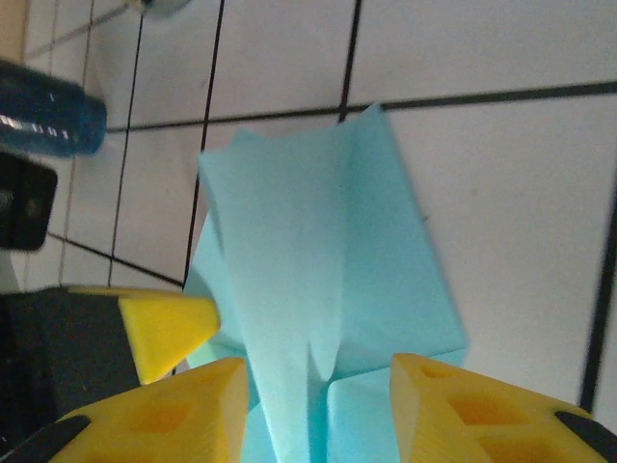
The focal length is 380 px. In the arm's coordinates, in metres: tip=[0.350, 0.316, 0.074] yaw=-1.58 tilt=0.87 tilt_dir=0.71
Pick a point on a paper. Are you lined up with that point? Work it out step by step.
Paper: at (315, 262)
Spot straight below the gripper: (418, 346)
Error right in the picture ≈ -0.039 m
Error up in the picture ≈ 0.033 m
Picture right, in the arm's axes = (cos(yaw), sin(yaw)) = (cos(-1.58), sin(-1.58)) = (-0.009, -1.000)
Picture up, in the arm's axes = (-sin(yaw), cos(yaw)) = (1.000, -0.009)
Move = error right × picture right + error up × picture up = -0.039 × (-0.009, -1.000) + 0.033 × (1.000, -0.009) = (0.033, 0.039) m
Target = tip + move = (0.350, 0.316) + (0.033, 0.039) = (0.383, 0.355) m
Length of the move = √(0.033² + 0.039²) = 0.051 m
Lined up (within 0.02 m)? 0.051 ≥ 0.02, so no
